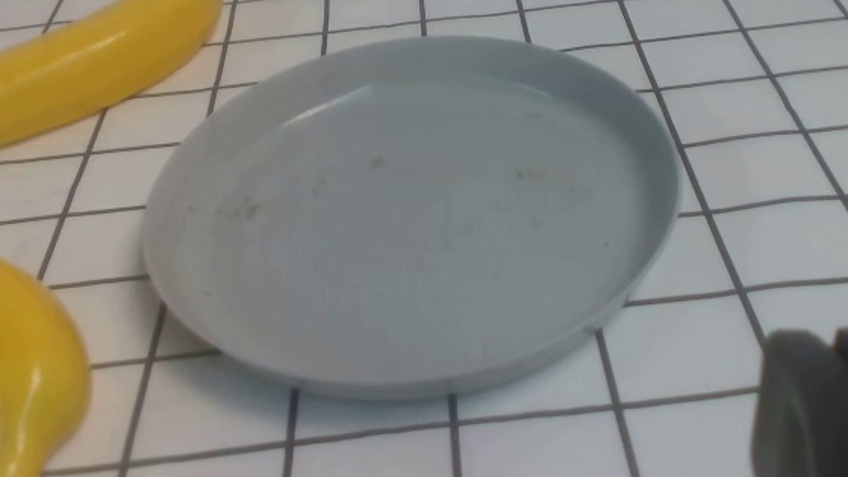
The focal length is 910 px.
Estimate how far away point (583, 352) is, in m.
0.28
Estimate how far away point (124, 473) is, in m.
0.26
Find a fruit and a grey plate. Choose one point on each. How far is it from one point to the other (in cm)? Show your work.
Fruit: at (96, 61), depth ≈ 38.3 cm
Grey plate: at (409, 218), depth ≈ 33.0 cm
Offset in the image plane ≈ 14.9 cm
Depth offset = 38.3 - 33.0 = 5.3 cm
Distance = sqrt(offset in the image plane^2 + depth offset^2) = sqrt(14.9^2 + 5.3^2) = 15.8 cm
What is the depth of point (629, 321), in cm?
29.0
